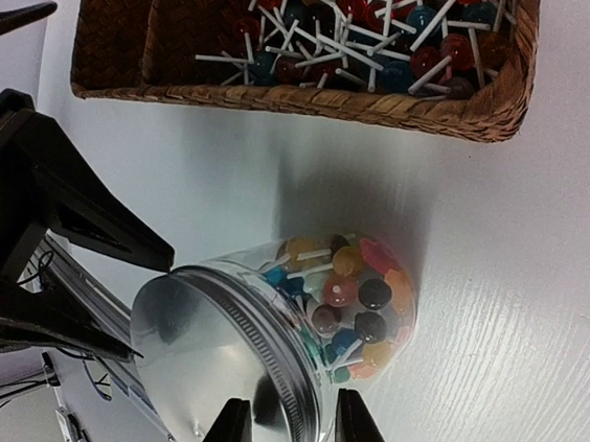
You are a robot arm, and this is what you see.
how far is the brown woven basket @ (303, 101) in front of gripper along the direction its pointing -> In the gripper's forward direction, the gap from the tips to the brown woven basket @ (303, 101) measures 4.7 centimeters.
